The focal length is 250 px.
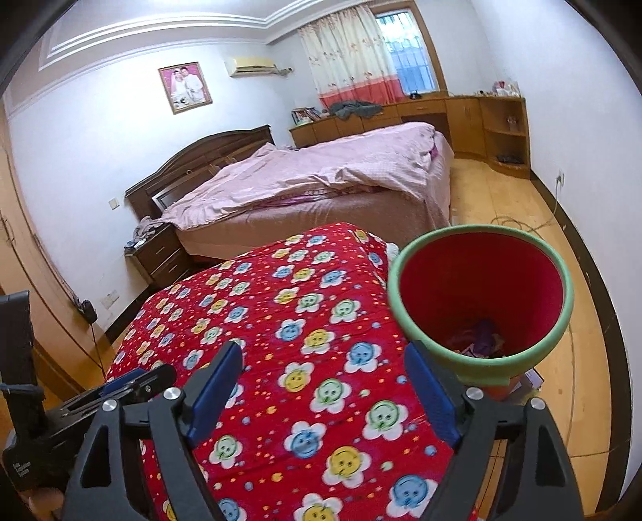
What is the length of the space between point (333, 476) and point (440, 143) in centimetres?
201.3

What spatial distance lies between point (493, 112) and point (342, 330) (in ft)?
9.10

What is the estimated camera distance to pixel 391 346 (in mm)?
240

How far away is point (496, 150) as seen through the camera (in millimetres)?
1861

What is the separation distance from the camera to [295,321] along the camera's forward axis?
321 mm

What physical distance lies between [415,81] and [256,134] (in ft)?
7.66

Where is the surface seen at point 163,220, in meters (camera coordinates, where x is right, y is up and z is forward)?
(-1.337, 0.495, 1.734)

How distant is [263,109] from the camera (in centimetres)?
280.4

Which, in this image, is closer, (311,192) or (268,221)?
(311,192)

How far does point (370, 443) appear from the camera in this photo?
16.9cm

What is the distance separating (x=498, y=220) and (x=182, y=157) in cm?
278.3

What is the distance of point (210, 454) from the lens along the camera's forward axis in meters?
0.19

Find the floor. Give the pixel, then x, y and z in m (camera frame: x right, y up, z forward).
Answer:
[501, 200], at (1.371, 0.593, 1.442)

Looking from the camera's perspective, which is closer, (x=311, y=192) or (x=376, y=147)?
(x=311, y=192)

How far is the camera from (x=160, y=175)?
5.990 feet

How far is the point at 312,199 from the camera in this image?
1060 millimetres

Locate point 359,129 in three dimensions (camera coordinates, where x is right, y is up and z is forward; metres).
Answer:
(0.507, 1.999, 2.836)

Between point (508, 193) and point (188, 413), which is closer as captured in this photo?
point (188, 413)
